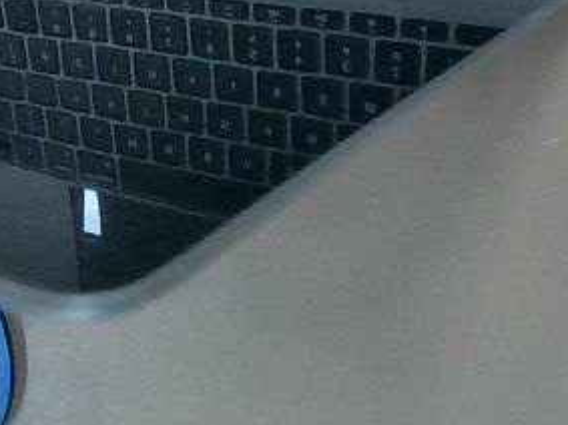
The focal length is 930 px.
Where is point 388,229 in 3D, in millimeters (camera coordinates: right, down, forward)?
(37, 6, 327)

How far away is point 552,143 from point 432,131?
41mm

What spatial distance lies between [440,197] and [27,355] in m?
0.234

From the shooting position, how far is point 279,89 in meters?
0.168

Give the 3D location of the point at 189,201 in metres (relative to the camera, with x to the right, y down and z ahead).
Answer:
(-0.012, -0.002, 0.123)

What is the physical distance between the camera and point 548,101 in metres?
0.282

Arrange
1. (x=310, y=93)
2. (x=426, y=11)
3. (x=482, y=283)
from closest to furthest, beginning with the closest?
(x=310, y=93) → (x=426, y=11) → (x=482, y=283)

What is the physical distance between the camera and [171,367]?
0.405 meters

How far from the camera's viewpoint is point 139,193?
0.125 metres

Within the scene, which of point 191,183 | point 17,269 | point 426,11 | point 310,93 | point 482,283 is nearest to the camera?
point 17,269

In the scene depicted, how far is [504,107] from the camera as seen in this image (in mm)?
290

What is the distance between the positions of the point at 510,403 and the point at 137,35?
19.3 cm

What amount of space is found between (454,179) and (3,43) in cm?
16.0

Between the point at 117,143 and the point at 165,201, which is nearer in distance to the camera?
the point at 165,201

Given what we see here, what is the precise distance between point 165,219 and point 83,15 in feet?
0.410

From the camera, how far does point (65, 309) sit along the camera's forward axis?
101 millimetres

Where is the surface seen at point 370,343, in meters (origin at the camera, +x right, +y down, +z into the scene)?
(0.032, 0.048, 0.347)

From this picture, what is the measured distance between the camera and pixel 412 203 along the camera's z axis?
1.046 ft

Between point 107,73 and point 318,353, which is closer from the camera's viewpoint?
point 107,73

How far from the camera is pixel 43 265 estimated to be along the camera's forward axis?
10.7 cm

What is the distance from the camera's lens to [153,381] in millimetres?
413

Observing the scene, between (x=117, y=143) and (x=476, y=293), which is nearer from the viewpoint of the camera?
(x=117, y=143)

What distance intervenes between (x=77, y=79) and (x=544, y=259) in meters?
0.179
